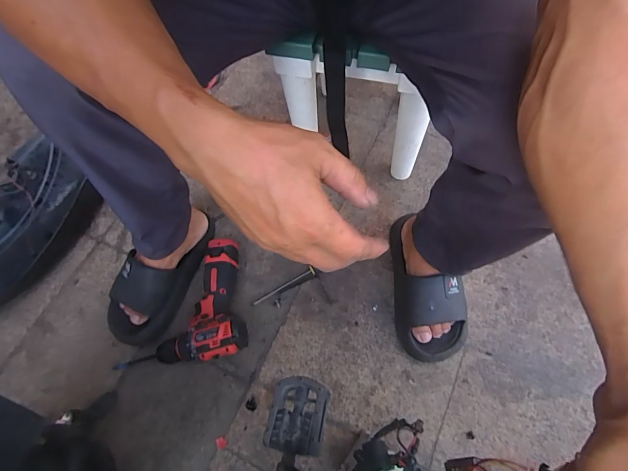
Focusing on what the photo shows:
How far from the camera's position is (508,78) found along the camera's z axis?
9.74 inches

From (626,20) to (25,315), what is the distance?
33.67 inches

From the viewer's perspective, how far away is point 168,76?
0.218 metres

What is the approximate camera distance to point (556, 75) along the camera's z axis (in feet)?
0.621

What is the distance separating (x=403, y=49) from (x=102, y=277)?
0.638 m

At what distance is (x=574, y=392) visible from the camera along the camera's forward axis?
22.33 inches

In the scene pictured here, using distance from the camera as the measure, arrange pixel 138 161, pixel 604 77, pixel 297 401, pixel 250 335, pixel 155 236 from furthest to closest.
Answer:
pixel 250 335 > pixel 155 236 > pixel 297 401 > pixel 138 161 > pixel 604 77

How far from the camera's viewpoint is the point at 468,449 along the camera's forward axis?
0.544m

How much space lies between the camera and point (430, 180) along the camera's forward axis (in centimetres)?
75.0

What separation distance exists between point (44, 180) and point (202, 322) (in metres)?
0.479

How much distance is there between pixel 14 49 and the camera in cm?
28.8

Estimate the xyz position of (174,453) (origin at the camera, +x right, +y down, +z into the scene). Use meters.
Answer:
(-0.212, 0.332, 0.564)

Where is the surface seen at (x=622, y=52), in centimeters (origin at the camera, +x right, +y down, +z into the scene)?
(14.5, -8.6, 16.9)

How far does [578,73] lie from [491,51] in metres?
0.115

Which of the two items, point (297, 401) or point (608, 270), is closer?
point (608, 270)

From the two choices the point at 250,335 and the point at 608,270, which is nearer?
the point at 608,270

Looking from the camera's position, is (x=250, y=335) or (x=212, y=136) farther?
(x=250, y=335)

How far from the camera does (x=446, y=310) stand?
58.4cm

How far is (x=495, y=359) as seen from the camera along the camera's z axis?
0.598 metres

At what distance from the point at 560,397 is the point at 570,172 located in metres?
0.537

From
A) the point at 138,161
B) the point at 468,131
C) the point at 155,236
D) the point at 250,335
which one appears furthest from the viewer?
the point at 250,335

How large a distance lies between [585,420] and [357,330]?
1.203 feet

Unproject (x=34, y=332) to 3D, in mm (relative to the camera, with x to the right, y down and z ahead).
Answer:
(-489, 170, 655)
